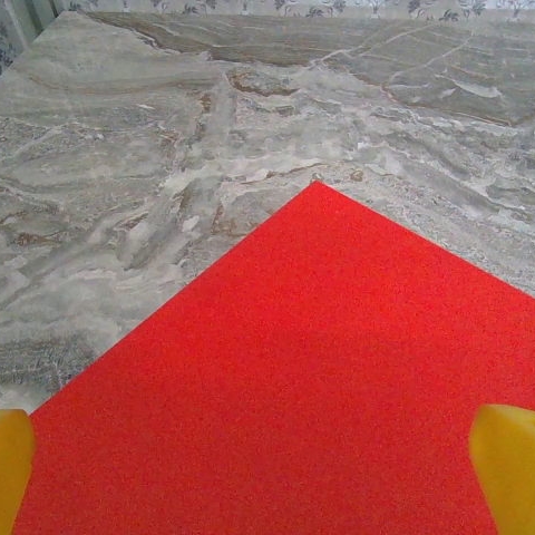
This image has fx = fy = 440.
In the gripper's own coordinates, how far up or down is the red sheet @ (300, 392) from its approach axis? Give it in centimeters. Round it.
4 centimeters down
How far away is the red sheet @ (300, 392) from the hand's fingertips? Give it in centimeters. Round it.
Approx. 7 centimeters
